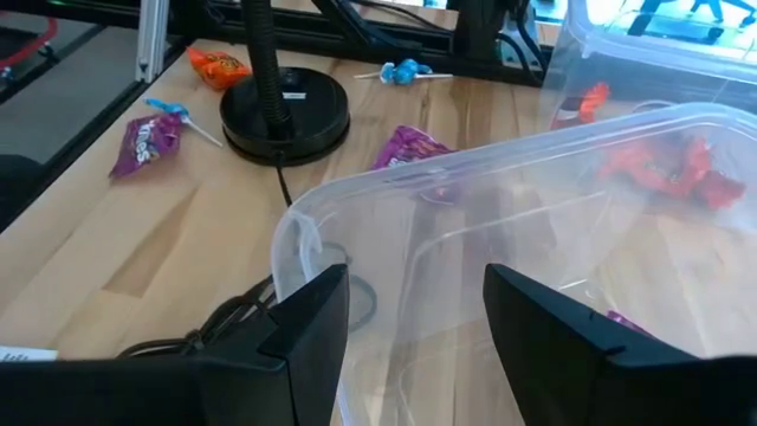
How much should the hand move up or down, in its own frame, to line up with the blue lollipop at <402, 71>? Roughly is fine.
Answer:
It's 2 inches up in the gripper's frame.
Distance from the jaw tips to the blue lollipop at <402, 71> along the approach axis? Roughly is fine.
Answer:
Something like 15 inches.
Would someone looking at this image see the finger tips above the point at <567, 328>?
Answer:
Yes.
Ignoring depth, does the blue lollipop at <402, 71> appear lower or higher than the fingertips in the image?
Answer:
In the image, the blue lollipop at <402, 71> appears higher than the fingertips.
